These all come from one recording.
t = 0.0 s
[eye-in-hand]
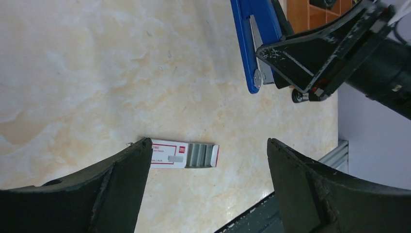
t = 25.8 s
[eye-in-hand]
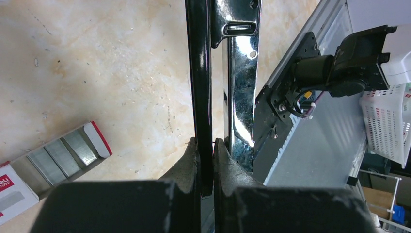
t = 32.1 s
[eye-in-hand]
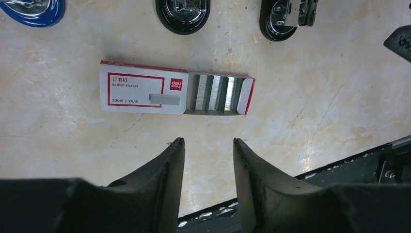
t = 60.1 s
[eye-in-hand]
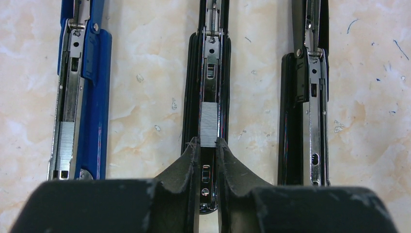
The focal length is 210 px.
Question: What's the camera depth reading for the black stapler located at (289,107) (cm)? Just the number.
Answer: 18.2

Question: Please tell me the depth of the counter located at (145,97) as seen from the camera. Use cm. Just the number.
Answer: 18.6

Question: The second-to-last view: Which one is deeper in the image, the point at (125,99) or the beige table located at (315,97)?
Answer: beige table located at (315,97)

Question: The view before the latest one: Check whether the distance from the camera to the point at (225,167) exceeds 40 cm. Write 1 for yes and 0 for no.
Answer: 0

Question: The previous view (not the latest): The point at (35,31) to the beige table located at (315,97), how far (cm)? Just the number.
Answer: 26.5

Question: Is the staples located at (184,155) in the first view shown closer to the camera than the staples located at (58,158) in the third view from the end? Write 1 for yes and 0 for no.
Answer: 0

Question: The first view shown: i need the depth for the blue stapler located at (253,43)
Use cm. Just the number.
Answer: 27.4

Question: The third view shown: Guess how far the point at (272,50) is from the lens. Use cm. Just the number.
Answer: 20.0

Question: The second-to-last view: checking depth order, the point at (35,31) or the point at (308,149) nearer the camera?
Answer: point at (35,31)

